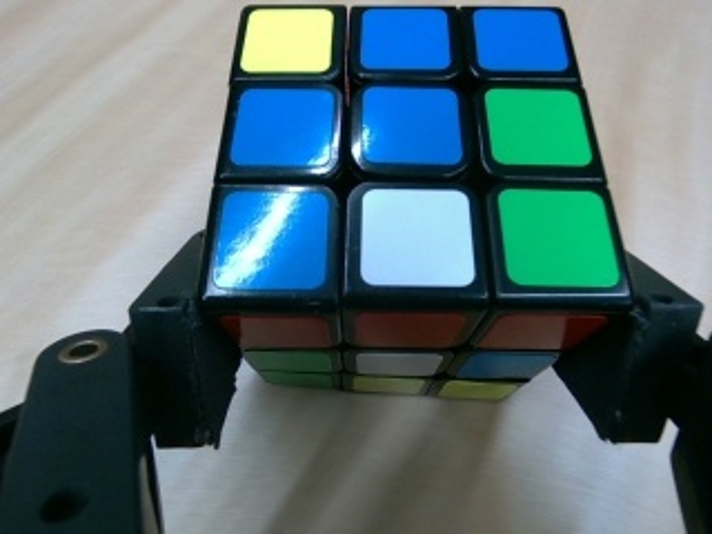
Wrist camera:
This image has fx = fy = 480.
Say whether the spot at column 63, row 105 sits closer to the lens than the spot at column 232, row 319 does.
No
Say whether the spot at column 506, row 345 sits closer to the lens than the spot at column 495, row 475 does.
Yes
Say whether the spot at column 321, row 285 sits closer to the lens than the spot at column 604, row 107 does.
Yes
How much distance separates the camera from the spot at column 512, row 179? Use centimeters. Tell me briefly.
7.2 cm, roughly.
